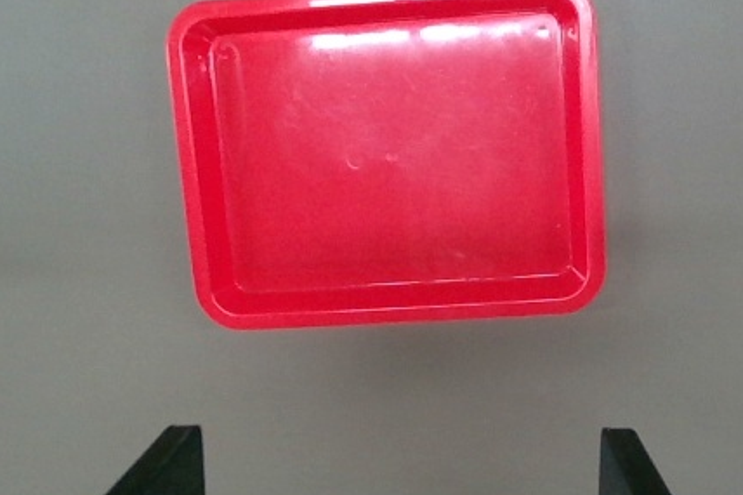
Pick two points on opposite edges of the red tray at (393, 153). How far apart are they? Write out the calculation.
Real span ≈ 33.5 cm
Edges: (181, 168), (598, 140)
Span in pixels = √((598 − 181)² + (168 − 140)²) = 418 px
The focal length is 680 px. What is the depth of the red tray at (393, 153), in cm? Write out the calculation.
Distance from the camera = focal length × real span / span in pixels = 680 × 33.5 / 418 = 54.5 cm
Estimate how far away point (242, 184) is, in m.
0.57
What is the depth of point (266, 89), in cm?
55.7
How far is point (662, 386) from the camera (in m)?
0.58
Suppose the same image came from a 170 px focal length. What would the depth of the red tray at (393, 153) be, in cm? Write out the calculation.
Distance from the camera = focal length × real span / span in pixels = 170 × 33.5 / 418 = 13.6 cm
